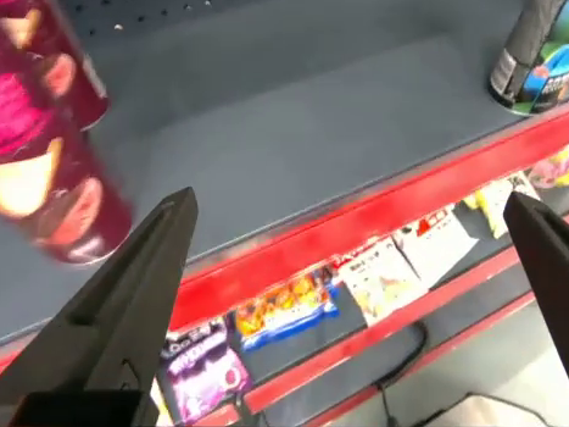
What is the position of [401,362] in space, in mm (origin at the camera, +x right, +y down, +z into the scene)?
(298, 380, 984)

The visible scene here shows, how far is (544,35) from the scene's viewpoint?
28.9cm

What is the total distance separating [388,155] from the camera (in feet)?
1.048

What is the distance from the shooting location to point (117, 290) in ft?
0.292

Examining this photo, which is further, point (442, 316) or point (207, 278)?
point (442, 316)

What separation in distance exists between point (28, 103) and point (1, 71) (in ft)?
0.056

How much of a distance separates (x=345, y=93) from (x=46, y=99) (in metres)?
0.239

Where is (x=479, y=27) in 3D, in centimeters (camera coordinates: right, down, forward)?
(20.8, -19.9, 41.2)

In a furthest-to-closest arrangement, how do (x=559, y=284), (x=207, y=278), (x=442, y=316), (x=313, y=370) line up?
(x=442, y=316)
(x=313, y=370)
(x=207, y=278)
(x=559, y=284)

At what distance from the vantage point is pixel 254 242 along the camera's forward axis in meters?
0.282

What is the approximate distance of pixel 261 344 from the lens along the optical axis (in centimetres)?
63.6

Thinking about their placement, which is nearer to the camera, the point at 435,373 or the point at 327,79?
the point at 327,79

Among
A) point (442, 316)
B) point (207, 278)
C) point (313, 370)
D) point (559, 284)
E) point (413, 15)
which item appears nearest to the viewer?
point (559, 284)

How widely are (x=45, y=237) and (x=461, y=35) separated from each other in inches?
16.24

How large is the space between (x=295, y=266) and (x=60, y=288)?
0.157 m

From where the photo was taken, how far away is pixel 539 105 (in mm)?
328

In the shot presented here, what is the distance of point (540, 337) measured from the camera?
1103mm

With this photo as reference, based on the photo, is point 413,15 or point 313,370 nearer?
point 413,15

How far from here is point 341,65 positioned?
390mm

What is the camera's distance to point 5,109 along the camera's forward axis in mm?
194

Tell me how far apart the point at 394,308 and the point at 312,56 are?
1.435 ft

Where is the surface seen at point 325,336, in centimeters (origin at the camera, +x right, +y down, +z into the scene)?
(6.8, 19.9, 64.3)

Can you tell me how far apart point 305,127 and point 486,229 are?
54.5cm
